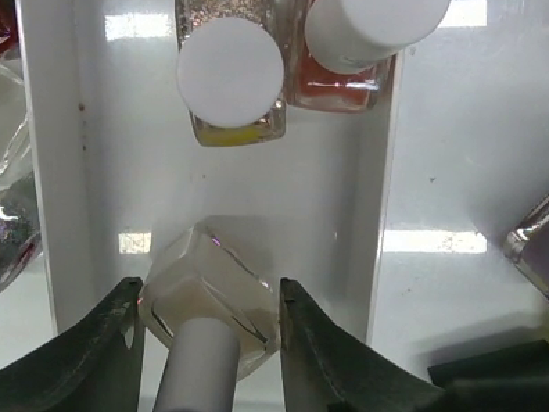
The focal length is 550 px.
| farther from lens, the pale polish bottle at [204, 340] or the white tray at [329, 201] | white tray |
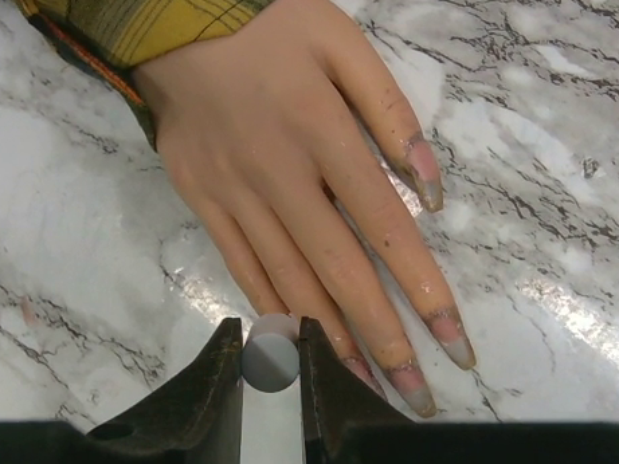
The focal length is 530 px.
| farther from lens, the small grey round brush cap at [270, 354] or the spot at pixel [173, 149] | spot at pixel [173, 149] |
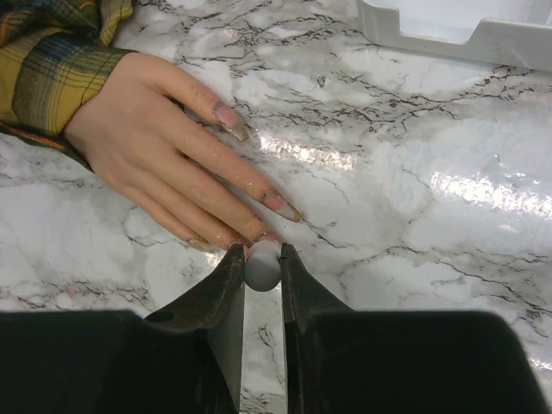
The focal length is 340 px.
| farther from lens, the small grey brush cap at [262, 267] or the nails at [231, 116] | nails |
